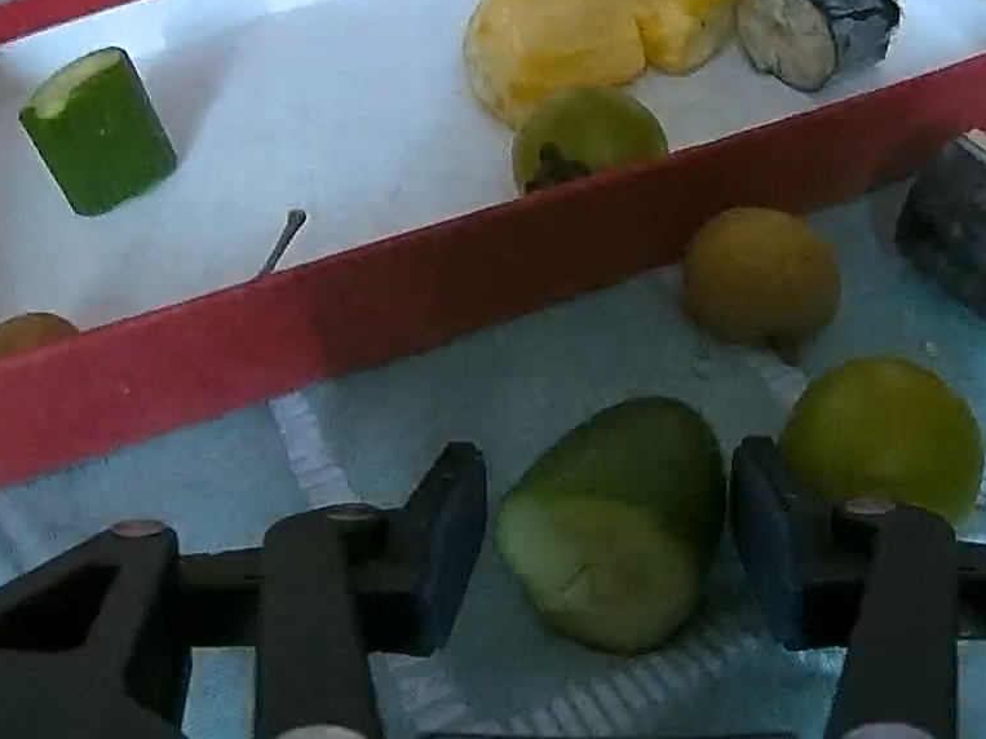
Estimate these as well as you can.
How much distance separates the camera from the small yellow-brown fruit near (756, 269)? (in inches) 7.2 in from the camera.
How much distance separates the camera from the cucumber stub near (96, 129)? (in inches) 8.6 in from the camera.
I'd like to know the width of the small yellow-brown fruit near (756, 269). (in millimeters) 32 mm
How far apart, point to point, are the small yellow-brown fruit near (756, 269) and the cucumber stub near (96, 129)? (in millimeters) The distance is about 164 mm.
